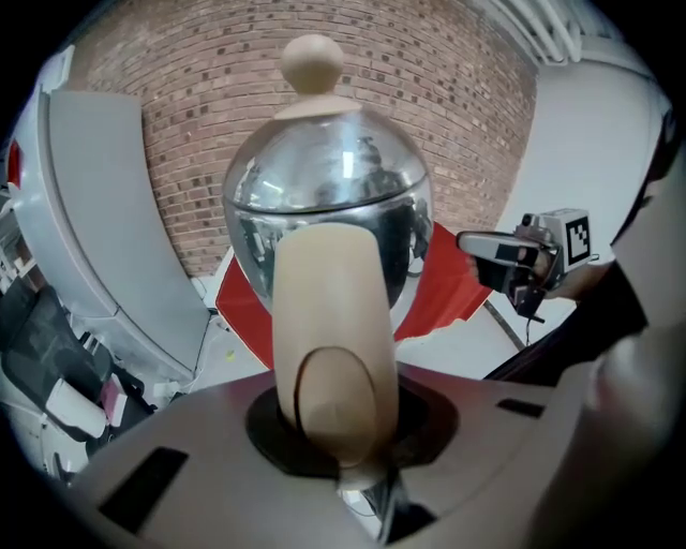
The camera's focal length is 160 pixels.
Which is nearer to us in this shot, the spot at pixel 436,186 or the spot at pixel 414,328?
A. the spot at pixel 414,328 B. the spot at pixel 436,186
A
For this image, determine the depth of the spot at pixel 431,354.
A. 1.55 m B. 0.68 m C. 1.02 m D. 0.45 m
C
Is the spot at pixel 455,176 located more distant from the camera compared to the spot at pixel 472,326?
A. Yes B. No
B
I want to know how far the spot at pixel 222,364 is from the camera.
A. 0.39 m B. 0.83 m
B
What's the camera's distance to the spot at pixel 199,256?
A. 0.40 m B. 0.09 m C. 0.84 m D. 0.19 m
C
